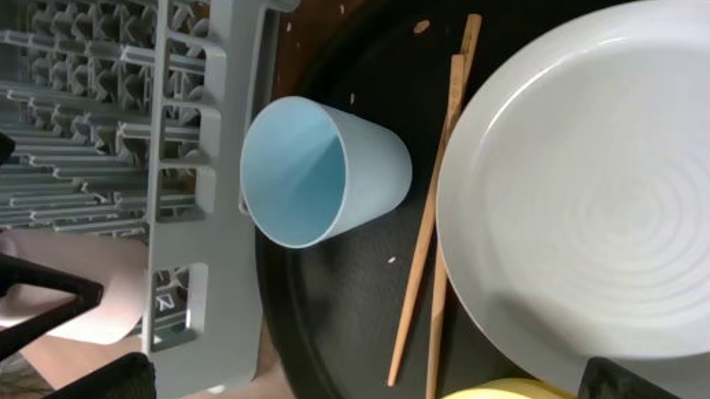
Which of pixel (289, 329) or pixel (145, 152) is the shorter distance from the camera? Answer: pixel (289, 329)
Which of pixel (503, 299) and pixel (226, 10) is at the greater distance from the camera? Answer: pixel (226, 10)
Need depth of pixel (424, 87) from the camera. Answer: 10.8 inches
